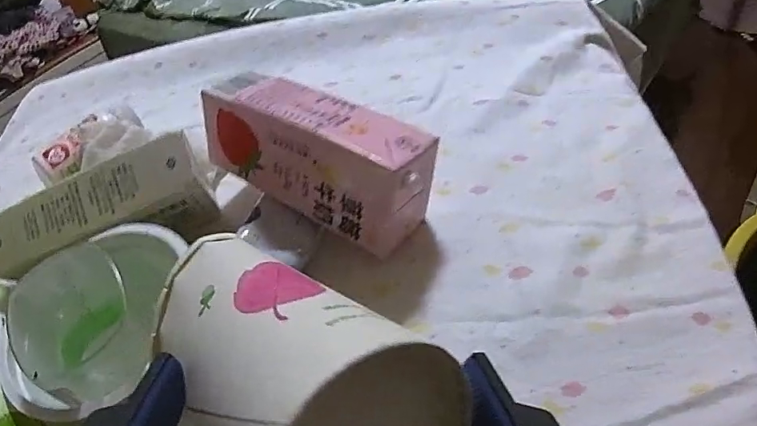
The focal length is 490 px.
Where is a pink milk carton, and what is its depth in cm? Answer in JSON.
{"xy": [317, 162], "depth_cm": 22.3}
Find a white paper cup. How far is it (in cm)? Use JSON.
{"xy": [309, 395], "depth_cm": 8.9}
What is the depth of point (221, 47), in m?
0.447
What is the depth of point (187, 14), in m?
1.417
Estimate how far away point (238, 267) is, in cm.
12.9
